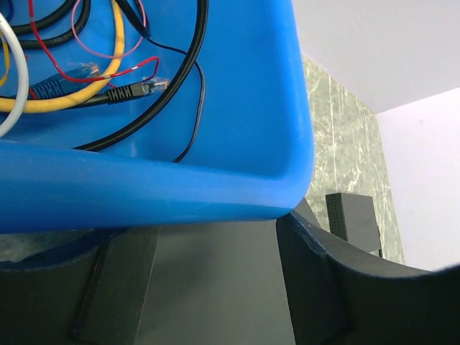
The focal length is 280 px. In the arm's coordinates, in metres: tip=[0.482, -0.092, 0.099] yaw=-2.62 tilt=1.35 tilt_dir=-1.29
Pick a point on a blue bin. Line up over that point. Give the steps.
Blue bin: at (246, 136)
Spot straight below the gripper: (217, 207)
Offset right in the picture ≈ 0.003 m
Offset up in the picture ≈ 0.037 m
Picture right, in the arm's axes = (cos(yaw), sin(yaw)) = (cos(-2.62), sin(-2.62)) = (-0.867, -0.498)
Picture up, in the arm's axes = (-sin(yaw), cos(yaw)) = (0.498, -0.867)
Move = offset right × picture right + offset up × picture up = 0.003 × (-0.867, -0.498) + 0.037 × (0.498, -0.867) = (0.016, -0.034) m
Goal = tip + move = (0.482, -0.092) + (0.016, -0.034) = (0.498, -0.126) m
Length of the move = √(0.016² + (-0.034)²) = 0.038 m
Lined up before the move (within 0.02 m)? 0.038 ≥ 0.02, so no
